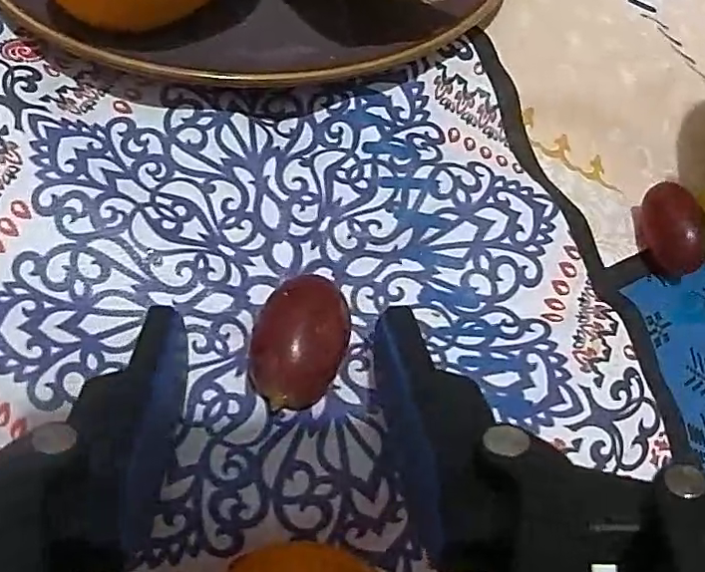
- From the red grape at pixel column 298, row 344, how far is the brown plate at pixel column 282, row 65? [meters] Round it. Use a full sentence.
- The distance separating the red grape at pixel column 298, row 344 and the brown plate at pixel column 282, row 65 is roughly 0.07 metres.
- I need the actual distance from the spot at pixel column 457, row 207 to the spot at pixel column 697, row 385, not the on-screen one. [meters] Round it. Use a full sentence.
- The distance of the spot at pixel column 457, row 207 from the spot at pixel column 697, row 385 is about 0.08 metres.
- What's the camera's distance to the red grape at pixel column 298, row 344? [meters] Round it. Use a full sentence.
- Measured from the camera, the red grape at pixel column 298, row 344 is 0.12 metres away.
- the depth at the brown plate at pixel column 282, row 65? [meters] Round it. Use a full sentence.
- Along the camera's viewing axis, the brown plate at pixel column 282, row 65 is 0.15 metres out.
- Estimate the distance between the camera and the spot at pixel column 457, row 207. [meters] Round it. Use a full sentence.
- Looking through the camera, the spot at pixel column 457, row 207 is about 0.15 metres away.
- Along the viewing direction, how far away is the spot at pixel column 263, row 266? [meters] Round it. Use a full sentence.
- In camera coordinates, the spot at pixel column 263, row 266 has a depth of 0.14 metres.
